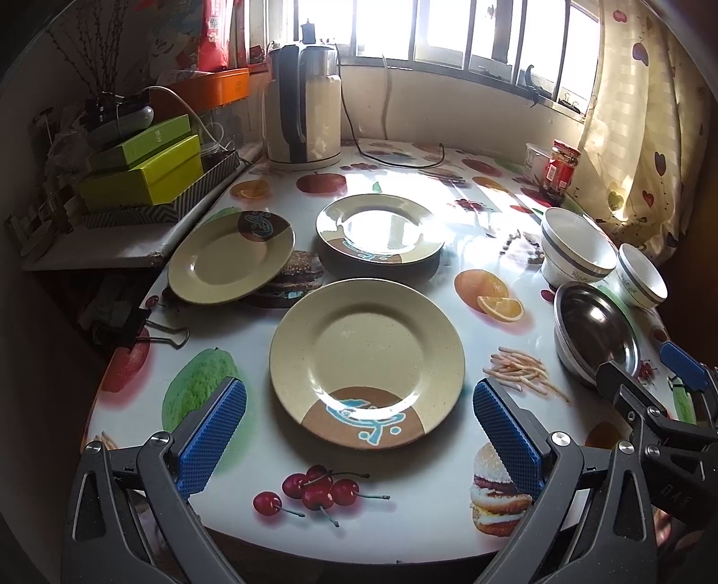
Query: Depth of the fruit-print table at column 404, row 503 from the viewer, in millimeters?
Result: The camera is 139 millimeters from the fruit-print table at column 404, row 503.
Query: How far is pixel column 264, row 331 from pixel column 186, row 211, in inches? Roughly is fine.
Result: It comes to 11 inches.
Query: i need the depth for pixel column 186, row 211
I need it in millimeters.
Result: Its depth is about 361 millimeters.
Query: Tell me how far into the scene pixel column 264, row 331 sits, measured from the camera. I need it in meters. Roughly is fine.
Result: I'd say 0.23 meters.
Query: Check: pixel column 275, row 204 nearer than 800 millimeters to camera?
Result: Yes
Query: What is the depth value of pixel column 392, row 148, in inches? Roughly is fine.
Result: 22 inches.
